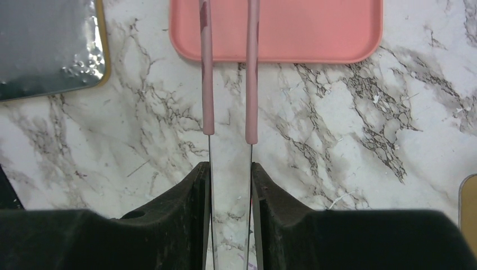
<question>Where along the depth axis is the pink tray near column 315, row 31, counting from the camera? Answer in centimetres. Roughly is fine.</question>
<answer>26</answer>
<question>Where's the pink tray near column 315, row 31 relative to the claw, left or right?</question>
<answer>right</answer>
